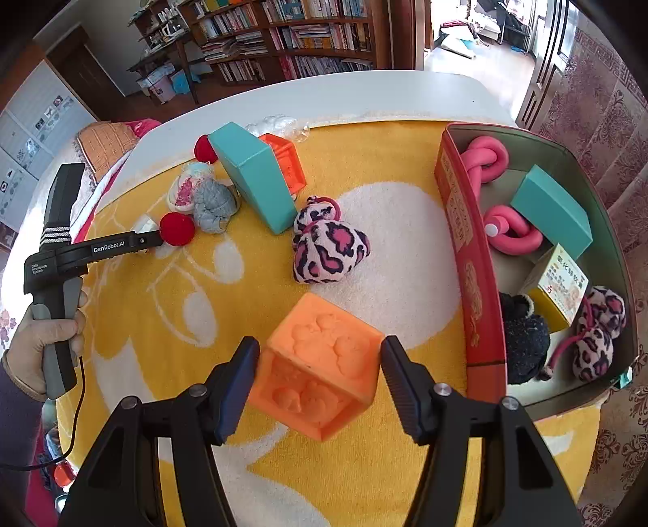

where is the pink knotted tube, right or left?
right
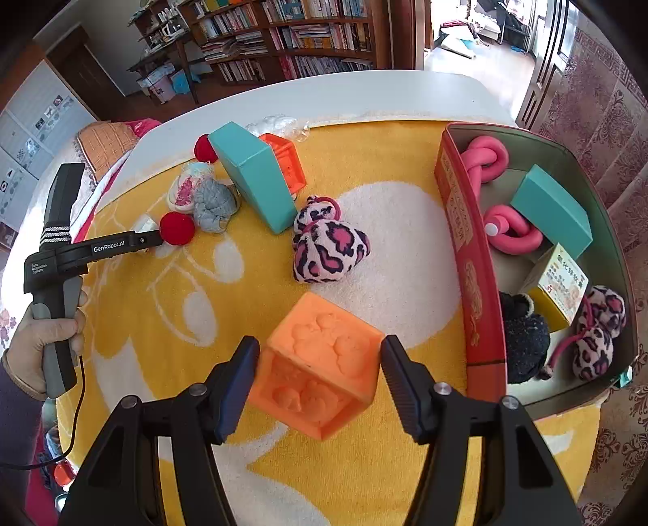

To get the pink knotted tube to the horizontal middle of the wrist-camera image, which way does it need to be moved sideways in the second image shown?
left
